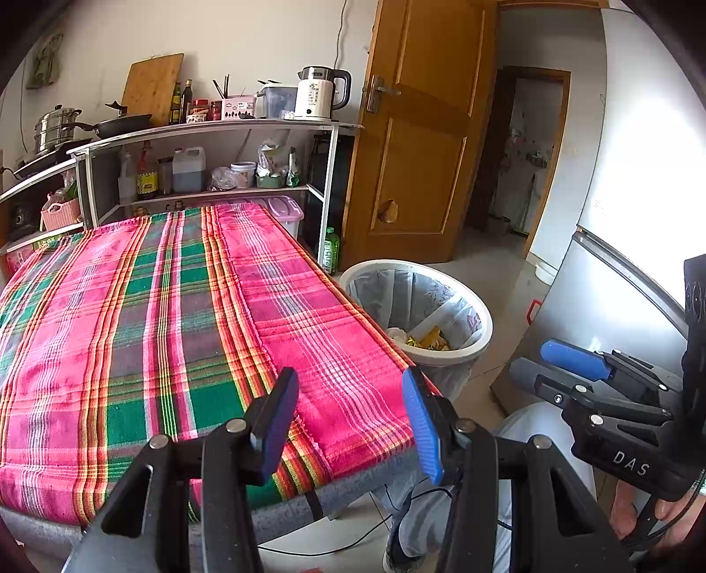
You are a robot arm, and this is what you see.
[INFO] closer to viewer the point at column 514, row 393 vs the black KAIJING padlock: Not in this picture
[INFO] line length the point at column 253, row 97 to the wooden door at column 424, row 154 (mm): 851
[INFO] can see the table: Yes
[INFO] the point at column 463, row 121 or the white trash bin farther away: point at column 463, row 121
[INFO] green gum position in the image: Not visible
